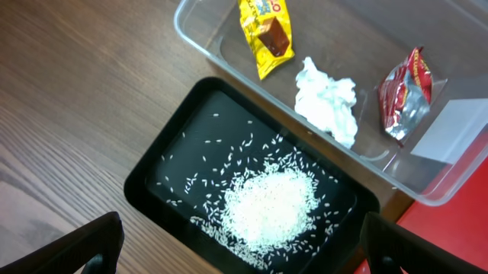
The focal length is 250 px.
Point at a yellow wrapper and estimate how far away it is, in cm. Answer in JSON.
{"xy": [260, 11], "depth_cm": 27.1}
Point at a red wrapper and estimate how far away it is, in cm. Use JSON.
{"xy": [406, 87], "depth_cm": 27.8}
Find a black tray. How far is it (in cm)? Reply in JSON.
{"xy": [195, 125], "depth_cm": 33.2}
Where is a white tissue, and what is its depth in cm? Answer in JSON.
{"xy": [325, 95], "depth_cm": 29.6}
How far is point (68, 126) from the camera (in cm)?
33.7
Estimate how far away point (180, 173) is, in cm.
33.5
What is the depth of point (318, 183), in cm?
33.1
